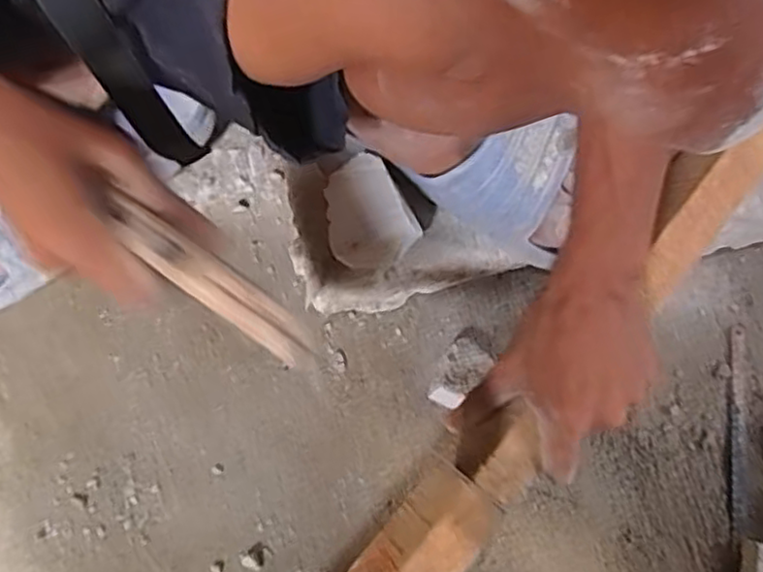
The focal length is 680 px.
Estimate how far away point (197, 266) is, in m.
0.335
